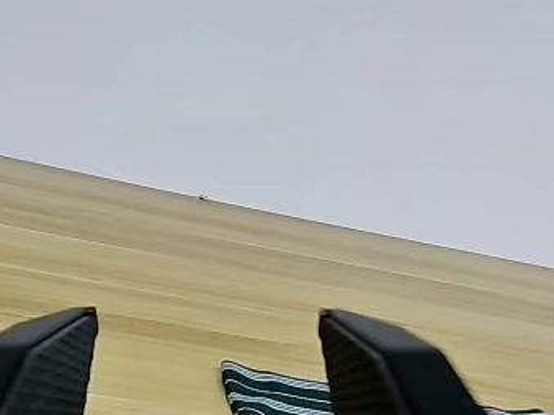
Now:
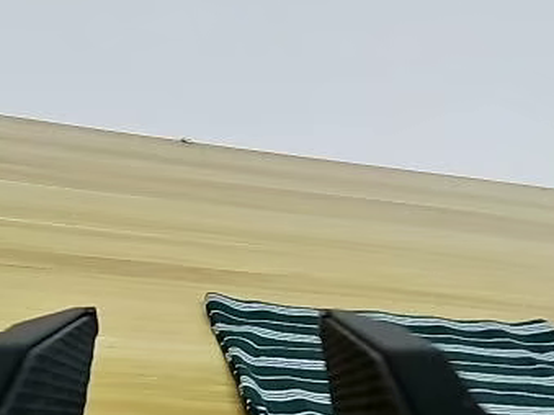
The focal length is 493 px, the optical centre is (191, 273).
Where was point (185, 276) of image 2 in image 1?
[201, 341]
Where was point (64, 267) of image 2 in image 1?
hidden
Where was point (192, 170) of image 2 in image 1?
[209, 231]
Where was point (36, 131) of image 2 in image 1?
[65, 182]
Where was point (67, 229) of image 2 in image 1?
[93, 285]
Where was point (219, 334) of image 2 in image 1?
[233, 403]
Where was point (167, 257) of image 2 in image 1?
[185, 319]
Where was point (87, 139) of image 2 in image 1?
[112, 193]
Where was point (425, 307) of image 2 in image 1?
hidden
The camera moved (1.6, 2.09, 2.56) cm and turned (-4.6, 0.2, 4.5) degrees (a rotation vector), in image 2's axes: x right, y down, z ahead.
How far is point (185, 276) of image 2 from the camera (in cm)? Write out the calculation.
Same point in image 1: (201, 341)
Lens distortion: small
Corrected for the turn = (201, 341) rotated by (4.6, -0.2, -4.5) degrees = (203, 300)
Disparity in y = 300 - 276 = 24 px
Pixels from centre = 300 - 273 = 27 px
Depth = (focal length × move down - pixels from centre × move ahead) / disparity = (493 × 2.09 - 27 × 2.56) / 24 = (1030.37 - 69.12) / 24 = 961.25 / 24 = 40.1 cm
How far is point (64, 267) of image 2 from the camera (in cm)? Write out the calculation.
Same point in image 1: hidden, so can't triangulate
Depth ≈ 38.7 cm
